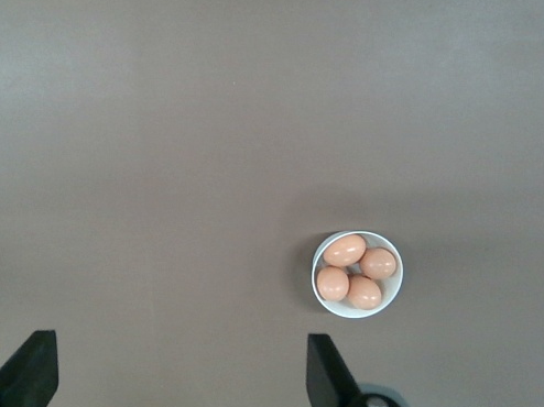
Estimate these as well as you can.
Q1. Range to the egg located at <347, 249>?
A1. Approximately 55.0cm.

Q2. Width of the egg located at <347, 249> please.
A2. Approximately 3.6cm.

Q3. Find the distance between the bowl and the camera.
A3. Approximately 57.2cm.

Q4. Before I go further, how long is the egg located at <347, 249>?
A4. Approximately 5.8cm.

